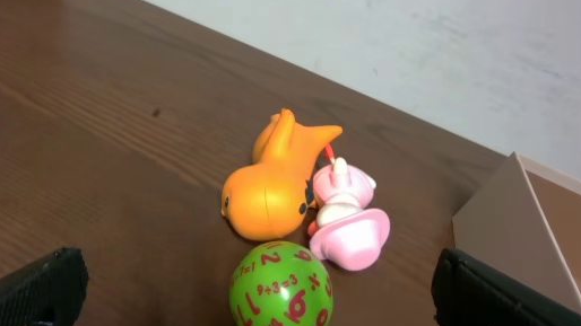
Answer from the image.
Input: In which direction and by how much should the end effector translate sideways to align with the green ball at [282, 300], in meters?
Output: right 0.017
Input: In the left-right direction, how far is the yellow toy at [265, 204] from the fingers, in meters?
Output: right 0.008
Input: How far does the hand have to reach forward to get level with the yellow toy at [265, 204], in meters?
Output: 0.154
Input: how far ahead along the gripper direction is the green ball at [282, 300]
Report lengths in meters.
Output: 0.078
Input: What up/down adjustment of the end effector, in its own frame, centers it on the green ball at [282, 300], in meters?
Output: down 0.104
